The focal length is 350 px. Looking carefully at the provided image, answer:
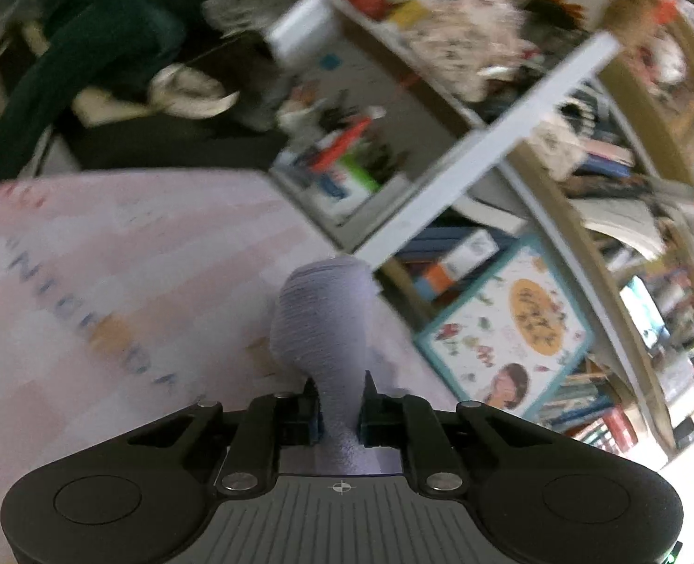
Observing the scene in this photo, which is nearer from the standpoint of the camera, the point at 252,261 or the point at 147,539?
the point at 147,539

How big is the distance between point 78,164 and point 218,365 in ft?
0.694

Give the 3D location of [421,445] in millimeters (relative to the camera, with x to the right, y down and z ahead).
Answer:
(16, 35, 69)

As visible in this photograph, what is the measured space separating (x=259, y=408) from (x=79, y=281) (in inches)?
5.27

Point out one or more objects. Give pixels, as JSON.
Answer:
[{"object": "lilac knit cloth", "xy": [317, 318]}]

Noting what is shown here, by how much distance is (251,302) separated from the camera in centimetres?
25.9

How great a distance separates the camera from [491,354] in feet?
1.591

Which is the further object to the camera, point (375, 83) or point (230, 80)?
point (375, 83)

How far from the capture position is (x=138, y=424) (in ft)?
0.406

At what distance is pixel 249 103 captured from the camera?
14.73 inches

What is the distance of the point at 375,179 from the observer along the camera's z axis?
25.40 inches

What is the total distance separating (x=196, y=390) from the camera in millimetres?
165

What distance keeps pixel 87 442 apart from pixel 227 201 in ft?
0.927

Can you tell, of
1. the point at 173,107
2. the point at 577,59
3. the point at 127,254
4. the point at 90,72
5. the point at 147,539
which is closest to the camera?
the point at 147,539

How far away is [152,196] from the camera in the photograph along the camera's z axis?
0.796ft

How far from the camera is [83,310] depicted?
13.6cm

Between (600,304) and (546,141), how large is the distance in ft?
1.197

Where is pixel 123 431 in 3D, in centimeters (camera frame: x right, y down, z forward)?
(-9.5, 6.2, 11.5)
